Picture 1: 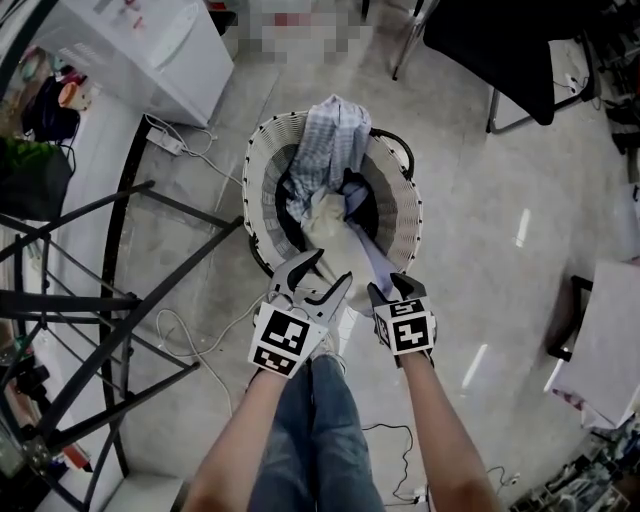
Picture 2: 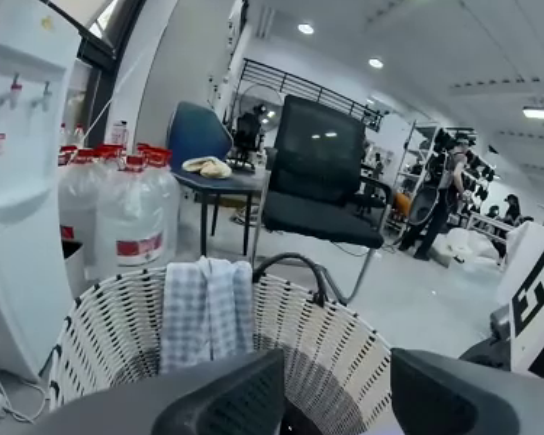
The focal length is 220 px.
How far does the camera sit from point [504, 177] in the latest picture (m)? 3.36 m
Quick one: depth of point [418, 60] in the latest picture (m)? 2.57 m
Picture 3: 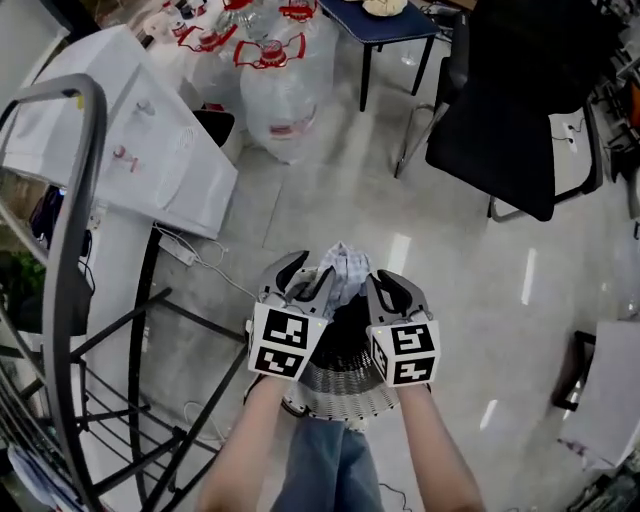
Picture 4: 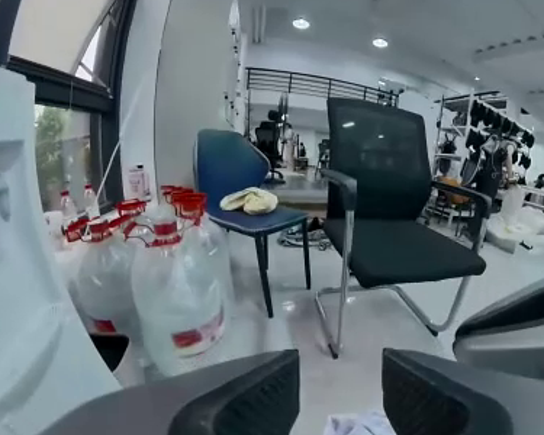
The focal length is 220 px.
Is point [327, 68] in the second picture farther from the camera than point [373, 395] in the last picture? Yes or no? Yes
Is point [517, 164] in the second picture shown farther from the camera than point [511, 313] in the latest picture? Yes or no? Yes
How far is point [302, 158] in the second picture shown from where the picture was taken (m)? 1.08 m
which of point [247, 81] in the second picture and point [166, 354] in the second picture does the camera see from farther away Point [247, 81] in the second picture
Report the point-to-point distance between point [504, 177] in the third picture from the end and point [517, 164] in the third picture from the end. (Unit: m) 0.49 m
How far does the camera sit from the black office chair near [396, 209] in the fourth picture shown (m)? 0.86 m
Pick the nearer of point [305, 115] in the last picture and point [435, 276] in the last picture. Point [435, 276] in the last picture
